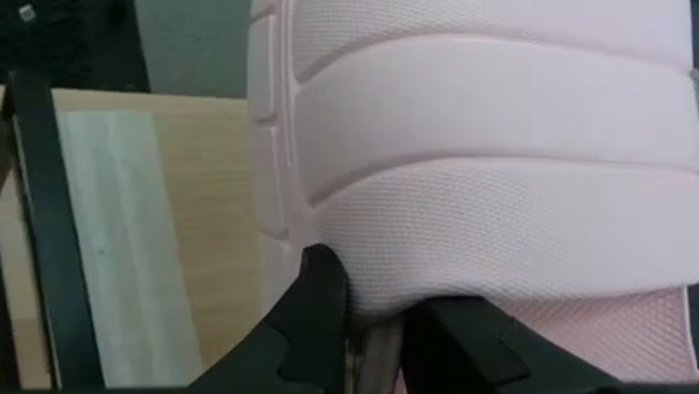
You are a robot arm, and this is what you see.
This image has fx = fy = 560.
Q: Okay, how far behind the spot at pixel (302, 54) does the spot at pixel (155, 162) sit? Reply in plain English.
A: My estimate is 11 centimetres.
Q: Okay, how far behind the spot at pixel (147, 123) does the spot at pixel (171, 45) sit? Reply in plain English.
A: My estimate is 99 centimetres.
Q: Okay, how far behind the spot at pixel (569, 141) does the spot at pixel (173, 76) sit? Reply in plain English.
A: My estimate is 109 centimetres.
Q: The spot at pixel (691, 117): less than 17 centimetres from camera?
A: Yes
Q: Distance of the spot at pixel (171, 45) relative to the spot at pixel (302, 54)? Reply in plain English.
A: Straight line: 120 centimetres.
Q: How far do you reckon the spot at pixel (155, 162) is from the spot at pixel (173, 76)? Reply in plain English.
A: Around 105 centimetres, point to point.
Q: distance the spot at pixel (569, 141) and the spot at pixel (147, 123)
Reply in plain English.
A: Estimated: 17 centimetres.
